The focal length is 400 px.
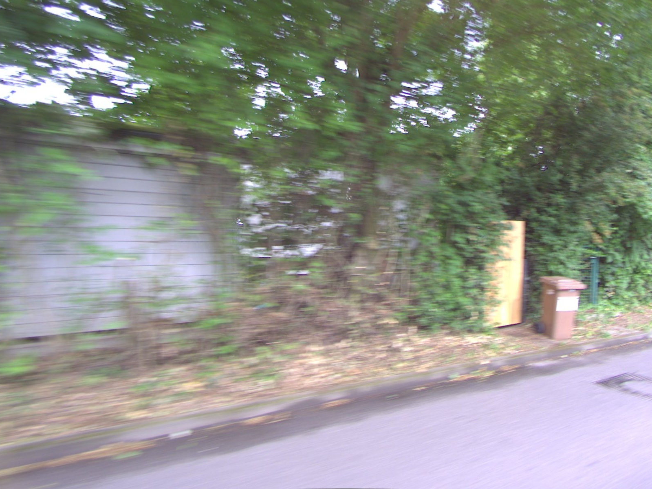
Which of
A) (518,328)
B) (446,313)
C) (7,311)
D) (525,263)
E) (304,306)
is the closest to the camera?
(7,311)

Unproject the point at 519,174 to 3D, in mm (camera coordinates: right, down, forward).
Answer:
(3327, -1153, 6710)

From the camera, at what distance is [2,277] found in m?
4.05

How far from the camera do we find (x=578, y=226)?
6.36 m

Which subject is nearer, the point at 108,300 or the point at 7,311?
the point at 7,311

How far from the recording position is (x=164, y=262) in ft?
14.3

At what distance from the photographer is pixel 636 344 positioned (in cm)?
613

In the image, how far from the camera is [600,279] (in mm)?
8230

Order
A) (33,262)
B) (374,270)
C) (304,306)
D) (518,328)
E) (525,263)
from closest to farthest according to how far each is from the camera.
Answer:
(33,262) → (304,306) → (374,270) → (518,328) → (525,263)

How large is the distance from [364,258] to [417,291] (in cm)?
87

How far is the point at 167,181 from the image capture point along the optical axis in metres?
3.91

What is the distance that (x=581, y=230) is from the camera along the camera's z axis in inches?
263

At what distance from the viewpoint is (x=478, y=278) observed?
597cm

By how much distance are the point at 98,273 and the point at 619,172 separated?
7.59 metres

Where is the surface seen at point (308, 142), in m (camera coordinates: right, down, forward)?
(-0.21, -1.21, 4.98)

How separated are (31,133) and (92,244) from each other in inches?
52.8

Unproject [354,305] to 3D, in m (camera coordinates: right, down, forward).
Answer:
(0.38, 0.78, 5.31)

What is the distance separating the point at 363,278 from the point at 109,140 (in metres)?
3.26

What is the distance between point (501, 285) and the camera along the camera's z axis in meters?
6.62

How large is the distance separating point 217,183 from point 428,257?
3.24 m

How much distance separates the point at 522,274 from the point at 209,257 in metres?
5.31

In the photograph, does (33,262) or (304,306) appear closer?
(33,262)
